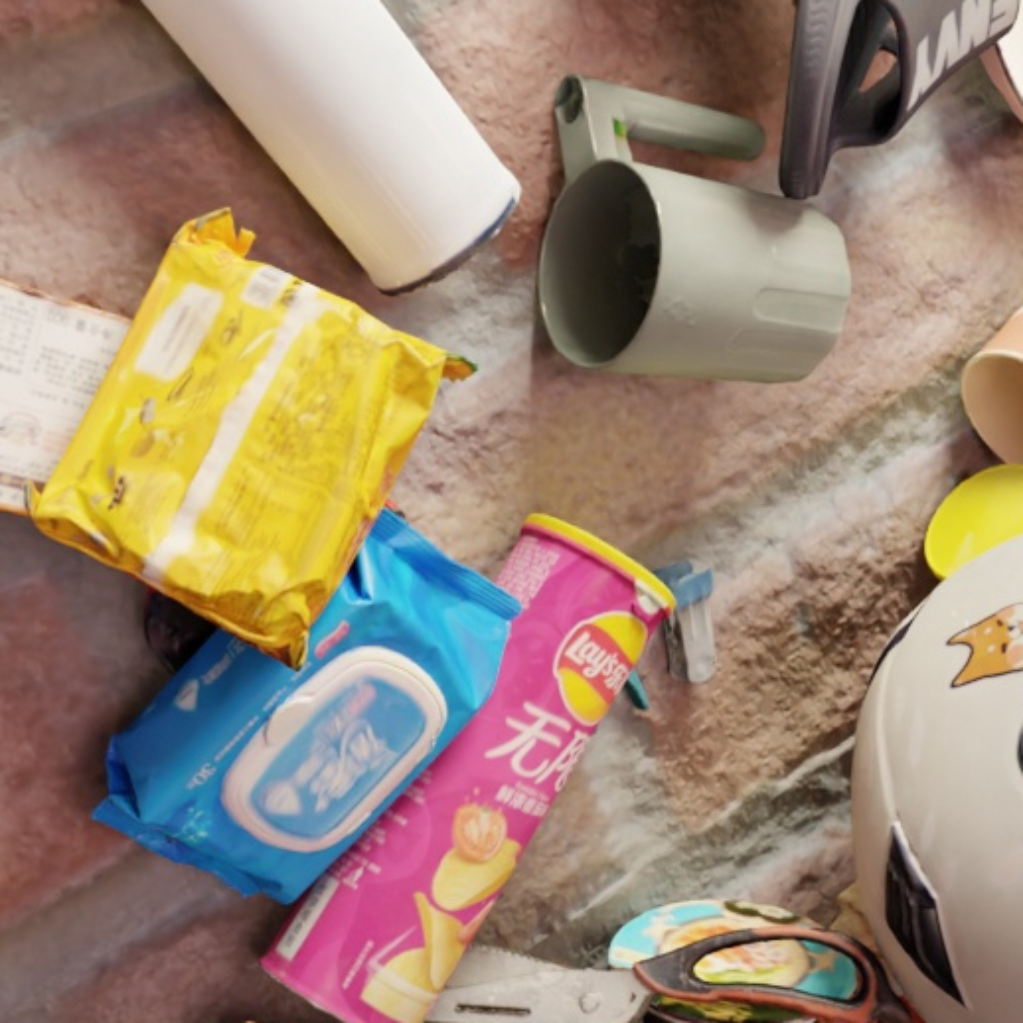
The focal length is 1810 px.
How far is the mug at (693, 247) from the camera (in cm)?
74.8
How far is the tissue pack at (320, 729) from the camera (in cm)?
66.9
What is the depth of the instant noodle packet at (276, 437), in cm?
61.7
